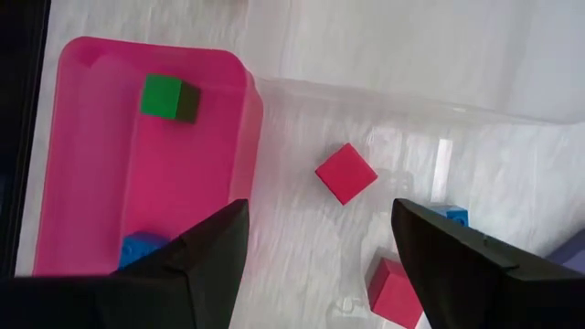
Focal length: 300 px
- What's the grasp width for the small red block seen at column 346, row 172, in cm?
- About 3.0 cm, judging by the image.
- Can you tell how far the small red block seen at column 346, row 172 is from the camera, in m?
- Roughly 0.199 m from the viewpoint.
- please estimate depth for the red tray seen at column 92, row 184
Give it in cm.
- Somewhere near 22.8 cm.
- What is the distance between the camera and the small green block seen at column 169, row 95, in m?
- 0.218 m or so.
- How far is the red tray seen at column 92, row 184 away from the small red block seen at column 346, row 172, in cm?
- 19.2 cm or so.
